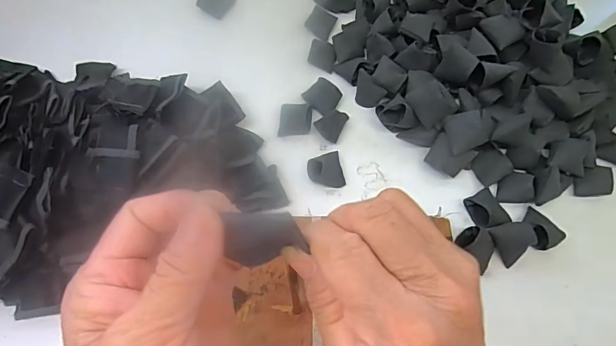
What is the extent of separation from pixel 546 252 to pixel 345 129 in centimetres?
24.2

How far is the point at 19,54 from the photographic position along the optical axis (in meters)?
0.469

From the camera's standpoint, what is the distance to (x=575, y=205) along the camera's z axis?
1.340 ft

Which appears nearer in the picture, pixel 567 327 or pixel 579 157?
pixel 567 327

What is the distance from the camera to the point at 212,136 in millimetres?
400

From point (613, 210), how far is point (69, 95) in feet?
1.841

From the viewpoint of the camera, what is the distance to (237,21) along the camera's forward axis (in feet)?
1.685

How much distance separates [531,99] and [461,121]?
0.093 meters

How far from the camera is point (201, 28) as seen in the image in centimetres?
50.9

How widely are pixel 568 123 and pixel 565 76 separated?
0.052m

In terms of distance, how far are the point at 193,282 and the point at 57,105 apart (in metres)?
0.321

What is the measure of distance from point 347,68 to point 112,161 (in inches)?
11.30

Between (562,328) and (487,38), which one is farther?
(487,38)

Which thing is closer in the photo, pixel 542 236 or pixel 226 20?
pixel 542 236

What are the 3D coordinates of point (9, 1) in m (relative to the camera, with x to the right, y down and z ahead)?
(-0.397, -0.229, 0.516)

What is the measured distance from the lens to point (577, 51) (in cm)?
44.8

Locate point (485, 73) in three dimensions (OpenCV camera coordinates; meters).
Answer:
(0.187, -0.105, 0.408)

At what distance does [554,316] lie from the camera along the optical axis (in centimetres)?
36.7

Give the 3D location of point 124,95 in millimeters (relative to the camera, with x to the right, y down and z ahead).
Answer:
(-186, -79, 393)

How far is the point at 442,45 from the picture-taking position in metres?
0.452

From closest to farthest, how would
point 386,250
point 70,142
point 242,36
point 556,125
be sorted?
1. point 386,250
2. point 70,142
3. point 556,125
4. point 242,36

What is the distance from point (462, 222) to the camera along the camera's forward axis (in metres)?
0.402

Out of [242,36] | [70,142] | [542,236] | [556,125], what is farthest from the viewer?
[242,36]
